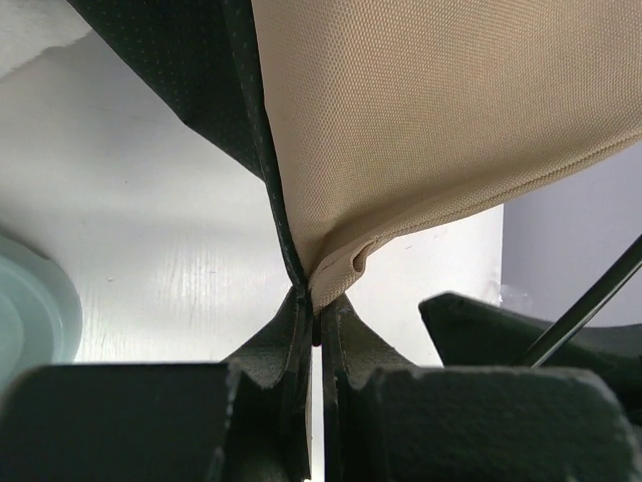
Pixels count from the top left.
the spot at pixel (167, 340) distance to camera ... 0.363 m
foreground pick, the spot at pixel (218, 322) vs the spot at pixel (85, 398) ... the spot at pixel (85, 398)
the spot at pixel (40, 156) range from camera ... 0.299 m
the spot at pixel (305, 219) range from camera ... 0.128 m
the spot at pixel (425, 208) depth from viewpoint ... 0.122 m
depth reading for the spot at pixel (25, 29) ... 0.276 m
